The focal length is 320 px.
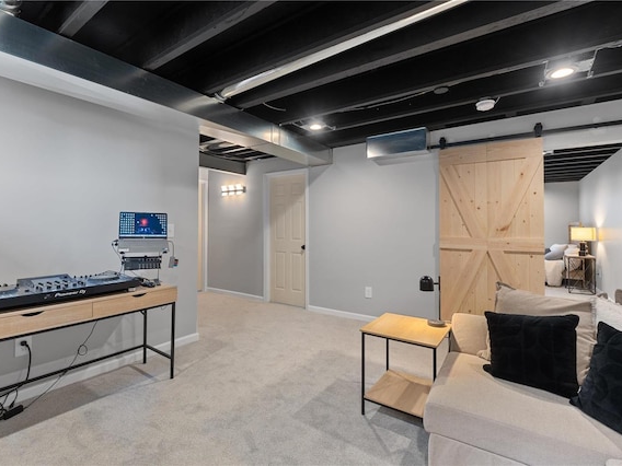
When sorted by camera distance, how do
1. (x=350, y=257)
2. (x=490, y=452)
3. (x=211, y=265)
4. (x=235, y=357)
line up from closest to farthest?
1. (x=490, y=452)
2. (x=235, y=357)
3. (x=350, y=257)
4. (x=211, y=265)

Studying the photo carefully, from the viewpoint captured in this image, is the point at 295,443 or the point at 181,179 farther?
the point at 181,179

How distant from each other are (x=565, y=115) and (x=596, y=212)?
4.33 m

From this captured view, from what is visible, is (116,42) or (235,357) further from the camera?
(235,357)

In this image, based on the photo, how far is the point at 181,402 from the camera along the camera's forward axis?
230 centimetres

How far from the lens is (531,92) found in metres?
2.93

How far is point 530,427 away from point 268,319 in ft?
11.0

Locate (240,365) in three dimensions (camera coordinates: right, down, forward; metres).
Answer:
(-0.66, 1.23, 2.92)

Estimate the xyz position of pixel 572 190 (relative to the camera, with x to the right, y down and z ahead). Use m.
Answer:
(6.47, -1.05, 8.11)

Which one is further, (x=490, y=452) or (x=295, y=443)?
(x=295, y=443)

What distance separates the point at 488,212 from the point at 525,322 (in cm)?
195

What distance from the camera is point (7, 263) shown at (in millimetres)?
2232

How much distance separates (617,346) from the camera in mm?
1487

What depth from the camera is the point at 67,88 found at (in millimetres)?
2128

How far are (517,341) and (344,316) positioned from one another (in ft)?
9.53

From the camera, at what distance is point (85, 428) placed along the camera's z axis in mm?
1983

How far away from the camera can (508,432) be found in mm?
1425

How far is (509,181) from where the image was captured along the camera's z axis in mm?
3390

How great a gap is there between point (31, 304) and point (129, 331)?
119 centimetres

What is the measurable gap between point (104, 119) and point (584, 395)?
3.78m

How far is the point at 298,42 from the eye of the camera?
6.64 feet

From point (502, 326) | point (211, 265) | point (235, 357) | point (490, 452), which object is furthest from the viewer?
point (211, 265)

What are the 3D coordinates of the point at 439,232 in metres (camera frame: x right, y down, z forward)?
(1.51, -0.01, 3.79)
